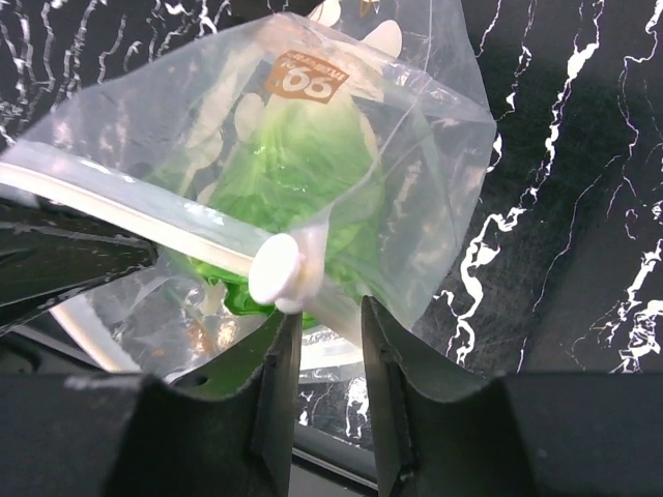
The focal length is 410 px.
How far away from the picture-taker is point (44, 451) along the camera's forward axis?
1.19 inches

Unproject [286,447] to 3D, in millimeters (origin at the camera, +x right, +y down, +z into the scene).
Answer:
(-12, 49, 102)

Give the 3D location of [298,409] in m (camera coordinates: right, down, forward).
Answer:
(-0.033, 0.142, 0.366)

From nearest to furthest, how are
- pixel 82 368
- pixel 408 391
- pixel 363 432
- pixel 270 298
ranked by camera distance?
pixel 408 391 → pixel 270 298 → pixel 363 432 → pixel 82 368

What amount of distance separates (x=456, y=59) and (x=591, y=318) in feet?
0.74

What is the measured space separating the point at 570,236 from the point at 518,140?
84mm

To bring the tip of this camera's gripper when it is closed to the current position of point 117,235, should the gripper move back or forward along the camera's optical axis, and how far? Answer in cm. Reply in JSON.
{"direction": "back", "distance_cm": 2.3}

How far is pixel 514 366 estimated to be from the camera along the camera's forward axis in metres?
0.33

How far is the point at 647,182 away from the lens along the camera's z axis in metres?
0.30

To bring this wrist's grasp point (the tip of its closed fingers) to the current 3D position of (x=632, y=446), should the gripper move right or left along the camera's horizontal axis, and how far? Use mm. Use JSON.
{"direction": "right", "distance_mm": 24}

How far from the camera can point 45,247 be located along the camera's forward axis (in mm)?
115

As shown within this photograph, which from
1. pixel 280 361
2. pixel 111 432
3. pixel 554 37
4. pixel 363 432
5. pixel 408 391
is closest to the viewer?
pixel 111 432

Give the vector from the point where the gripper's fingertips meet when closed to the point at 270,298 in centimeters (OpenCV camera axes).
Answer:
(-1.8, -0.6, -2.7)

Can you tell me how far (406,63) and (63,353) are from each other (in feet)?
1.38

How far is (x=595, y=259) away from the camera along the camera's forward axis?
309 millimetres

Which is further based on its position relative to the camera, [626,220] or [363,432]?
[363,432]

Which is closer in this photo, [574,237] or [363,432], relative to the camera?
[574,237]

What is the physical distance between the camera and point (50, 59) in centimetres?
36.1

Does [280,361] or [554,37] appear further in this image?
[554,37]

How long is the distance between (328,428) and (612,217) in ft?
0.95

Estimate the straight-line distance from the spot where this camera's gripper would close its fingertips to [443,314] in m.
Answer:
0.21

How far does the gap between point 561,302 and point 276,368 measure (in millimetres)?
301

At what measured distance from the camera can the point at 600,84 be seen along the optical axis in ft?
0.96

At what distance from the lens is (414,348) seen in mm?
95

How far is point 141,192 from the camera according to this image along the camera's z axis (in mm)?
112

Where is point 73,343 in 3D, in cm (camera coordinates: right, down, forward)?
(-26.2, 9.0, 40.1)

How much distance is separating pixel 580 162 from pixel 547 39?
0.09 metres
